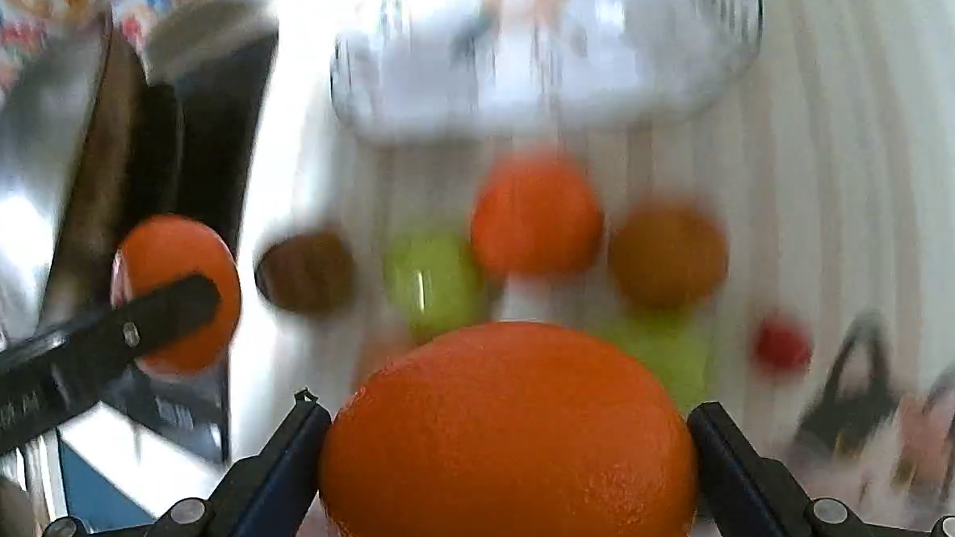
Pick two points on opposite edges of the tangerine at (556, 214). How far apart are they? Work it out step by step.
True span ≈ 6.3 cm
Edge pixels: (471, 214), (604, 214)
Span in pixels = 604 − 471 = 133 px
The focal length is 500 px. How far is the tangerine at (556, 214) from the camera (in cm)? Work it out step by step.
Depth = focal length × true span / span in pixels = 500 × 6.3 / 133 = 23.7 cm
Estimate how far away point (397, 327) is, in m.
0.296
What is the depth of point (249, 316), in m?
0.352
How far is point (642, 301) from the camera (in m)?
0.200
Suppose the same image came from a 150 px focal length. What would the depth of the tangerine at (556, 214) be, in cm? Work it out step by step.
Depth = focal length × true span / span in pixels = 150 × 6.3 / 133 = 7.1 cm
